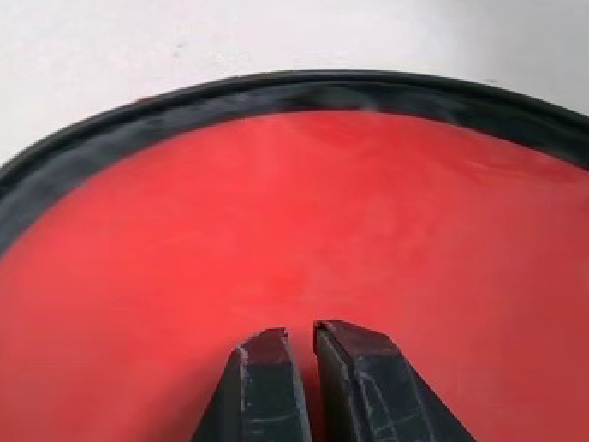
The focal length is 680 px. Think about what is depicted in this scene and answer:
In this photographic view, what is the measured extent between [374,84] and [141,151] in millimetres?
57

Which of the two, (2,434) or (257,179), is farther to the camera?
(257,179)

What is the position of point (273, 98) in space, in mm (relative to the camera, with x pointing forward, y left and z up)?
(157, 5, 28)

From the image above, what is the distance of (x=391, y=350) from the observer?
0.084 meters

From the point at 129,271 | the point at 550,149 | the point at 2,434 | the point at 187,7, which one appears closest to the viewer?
the point at 2,434

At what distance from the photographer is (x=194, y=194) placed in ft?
0.436

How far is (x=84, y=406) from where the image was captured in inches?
3.74

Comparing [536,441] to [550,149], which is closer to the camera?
[536,441]

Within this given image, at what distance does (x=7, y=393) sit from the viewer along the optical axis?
0.092 metres

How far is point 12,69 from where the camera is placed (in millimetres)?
184

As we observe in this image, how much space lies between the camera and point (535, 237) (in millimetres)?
139

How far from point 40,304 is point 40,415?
21 mm

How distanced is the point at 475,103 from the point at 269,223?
2.50 inches

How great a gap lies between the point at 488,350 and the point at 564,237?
35mm

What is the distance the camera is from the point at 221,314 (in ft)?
0.375

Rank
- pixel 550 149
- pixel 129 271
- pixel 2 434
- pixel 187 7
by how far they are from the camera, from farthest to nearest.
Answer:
pixel 187 7 > pixel 550 149 > pixel 129 271 > pixel 2 434

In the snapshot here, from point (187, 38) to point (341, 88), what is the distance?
0.070 m

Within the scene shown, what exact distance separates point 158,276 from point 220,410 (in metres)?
0.047

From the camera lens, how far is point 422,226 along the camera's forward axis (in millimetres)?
138

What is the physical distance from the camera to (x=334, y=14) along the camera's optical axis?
237mm

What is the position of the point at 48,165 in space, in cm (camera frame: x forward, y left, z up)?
(13.1, 4.8, 1.1)

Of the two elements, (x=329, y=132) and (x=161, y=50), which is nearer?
(x=329, y=132)

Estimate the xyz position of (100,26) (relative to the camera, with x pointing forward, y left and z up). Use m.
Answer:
(0.208, 0.060, 0.060)
